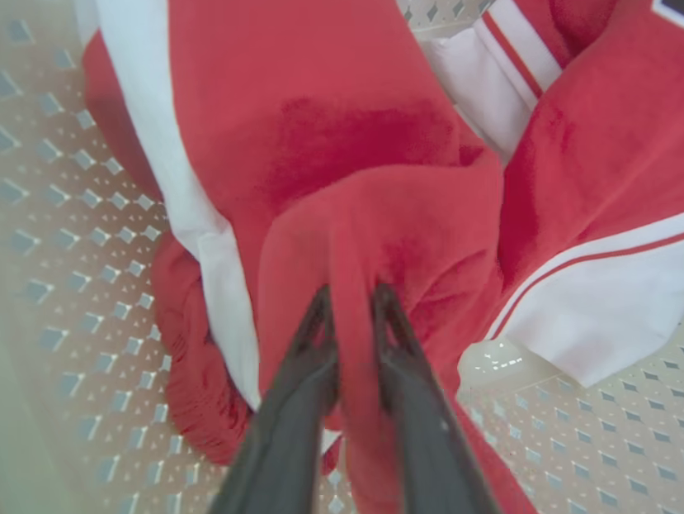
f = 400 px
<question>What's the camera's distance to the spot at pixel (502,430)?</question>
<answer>16.3 centimetres</answer>
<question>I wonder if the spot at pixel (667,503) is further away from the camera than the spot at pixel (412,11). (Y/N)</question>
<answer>N</answer>
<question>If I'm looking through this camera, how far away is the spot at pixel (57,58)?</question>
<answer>11.8 centimetres</answer>
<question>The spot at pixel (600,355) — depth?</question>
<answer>16.3 centimetres</answer>
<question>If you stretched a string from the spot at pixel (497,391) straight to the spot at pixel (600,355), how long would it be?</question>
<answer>4.7 centimetres</answer>
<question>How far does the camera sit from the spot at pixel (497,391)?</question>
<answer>18.2 centimetres</answer>
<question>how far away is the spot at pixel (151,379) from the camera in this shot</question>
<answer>14.2 centimetres</answer>
